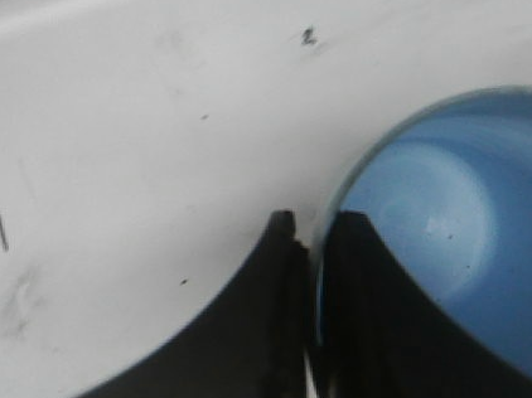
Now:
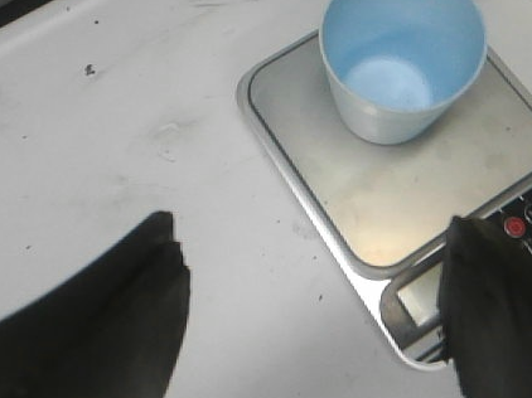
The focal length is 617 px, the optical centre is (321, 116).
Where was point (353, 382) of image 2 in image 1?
out of view
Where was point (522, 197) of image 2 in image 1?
out of view
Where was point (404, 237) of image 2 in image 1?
out of view
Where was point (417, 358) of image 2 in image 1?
out of view
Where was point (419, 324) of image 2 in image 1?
out of view
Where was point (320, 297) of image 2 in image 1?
out of view
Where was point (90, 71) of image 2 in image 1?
[306, 40]
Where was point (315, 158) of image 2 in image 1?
out of view
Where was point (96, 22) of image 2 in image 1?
out of view
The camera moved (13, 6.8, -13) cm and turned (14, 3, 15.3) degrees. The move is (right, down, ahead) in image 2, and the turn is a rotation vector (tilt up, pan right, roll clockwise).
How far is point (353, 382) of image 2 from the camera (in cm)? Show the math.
Match in image 1: out of view, so can't triangulate
Depth ≈ 33.8 cm
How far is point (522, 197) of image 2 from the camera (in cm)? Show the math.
Match in image 1: out of view, so can't triangulate
Depth ≈ 35.2 cm
